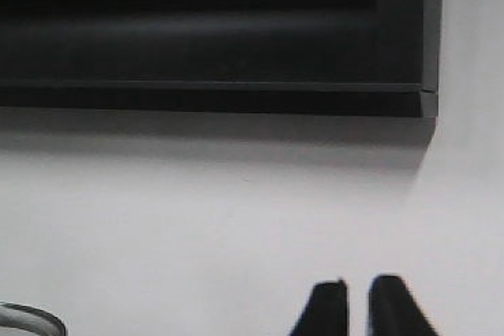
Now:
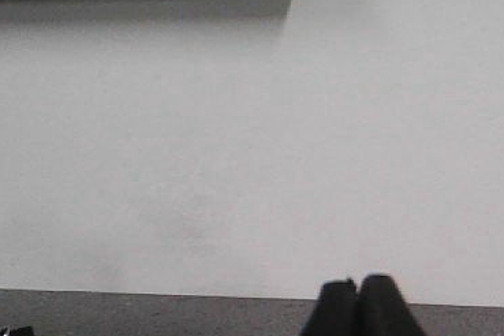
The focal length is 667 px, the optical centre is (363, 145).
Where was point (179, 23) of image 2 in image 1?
[311, 170]
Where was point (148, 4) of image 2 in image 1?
[282, 149]
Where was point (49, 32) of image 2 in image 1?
[187, 168]
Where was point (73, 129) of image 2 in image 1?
[196, 265]
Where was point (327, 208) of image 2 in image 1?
out of view
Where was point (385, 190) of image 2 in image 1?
out of view
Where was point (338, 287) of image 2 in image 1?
on the gripper
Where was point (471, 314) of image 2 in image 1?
out of view
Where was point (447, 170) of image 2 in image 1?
out of view
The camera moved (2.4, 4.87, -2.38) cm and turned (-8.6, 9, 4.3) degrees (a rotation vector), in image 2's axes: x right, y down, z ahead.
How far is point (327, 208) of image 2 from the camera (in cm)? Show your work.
In image 1: out of view, so can't triangulate
Estimated depth ≈ 61.0 cm
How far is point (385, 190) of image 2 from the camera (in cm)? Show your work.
In image 1: out of view, so can't triangulate
Estimated depth ≈ 60.0 cm
